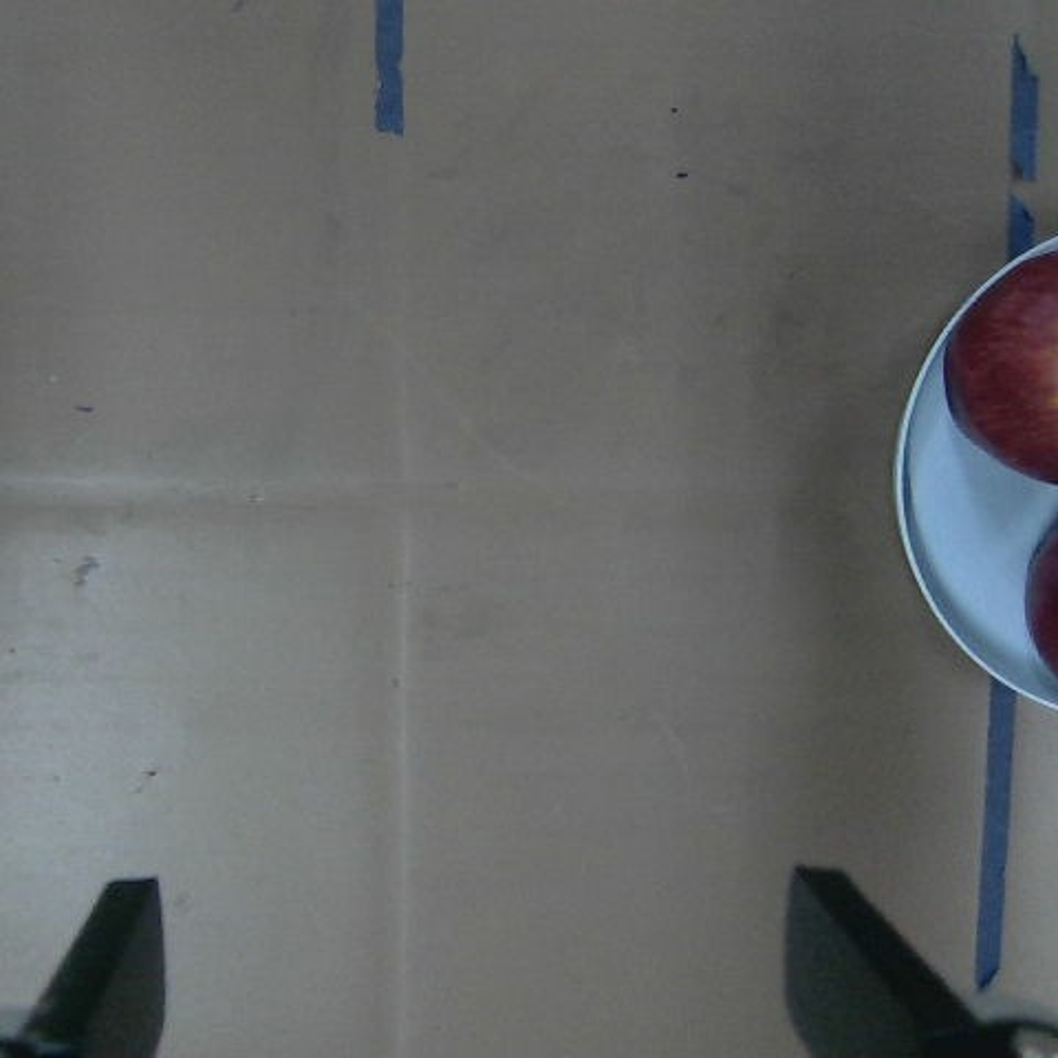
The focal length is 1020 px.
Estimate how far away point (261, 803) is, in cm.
39.5
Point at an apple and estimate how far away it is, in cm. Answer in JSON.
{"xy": [1021, 342], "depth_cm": 31.8}
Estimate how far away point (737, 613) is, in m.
0.39
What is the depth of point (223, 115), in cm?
37.3
